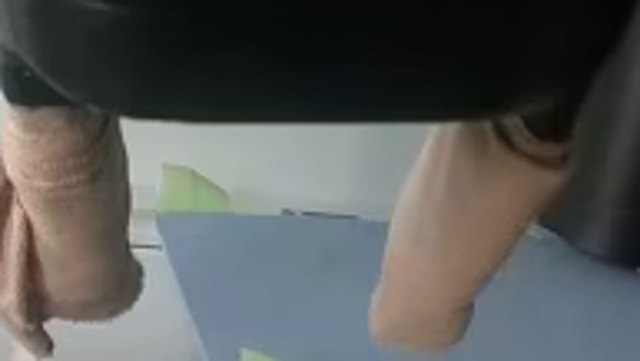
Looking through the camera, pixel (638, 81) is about 1.31 meters away.
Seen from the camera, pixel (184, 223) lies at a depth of 1.22 meters.
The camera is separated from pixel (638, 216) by 1.34 meters.
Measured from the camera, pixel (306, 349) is 1.00 meters away.
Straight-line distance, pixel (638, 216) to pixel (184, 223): 0.58 meters.
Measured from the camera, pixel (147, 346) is 1.21 meters away.
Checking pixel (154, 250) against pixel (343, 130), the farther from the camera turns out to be pixel (343, 130).
